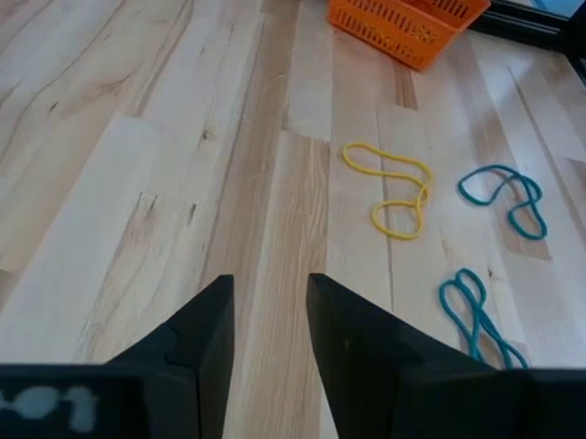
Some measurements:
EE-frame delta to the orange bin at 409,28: Right 16.4 cm, up 10.7 cm and forward 35.4 cm.
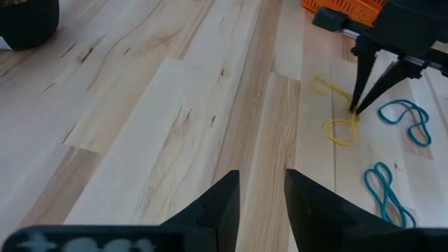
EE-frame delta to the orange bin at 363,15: Right 18.5 cm, up 10.9 cm and forward 34.4 cm.
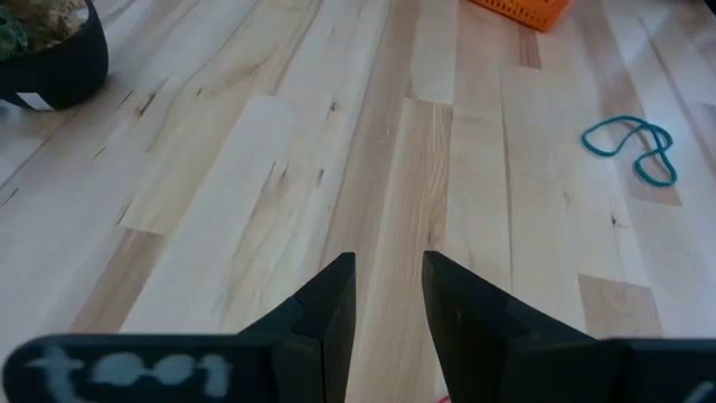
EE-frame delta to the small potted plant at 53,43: Left 22.7 cm, up 7.6 cm and forward 17.9 cm.
